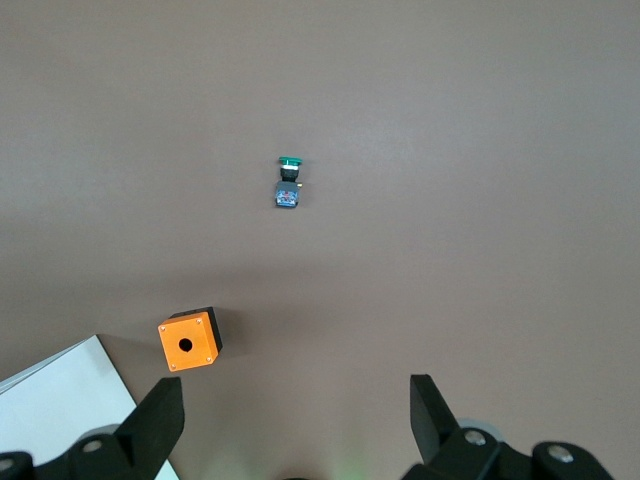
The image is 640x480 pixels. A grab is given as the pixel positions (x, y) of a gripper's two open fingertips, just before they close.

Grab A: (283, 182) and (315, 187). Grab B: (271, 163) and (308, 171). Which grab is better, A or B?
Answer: B

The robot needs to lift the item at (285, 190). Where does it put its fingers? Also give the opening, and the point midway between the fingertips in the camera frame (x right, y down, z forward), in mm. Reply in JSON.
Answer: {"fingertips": [[272, 180], [305, 183]], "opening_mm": 53, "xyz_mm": [-54, -97, 632]}

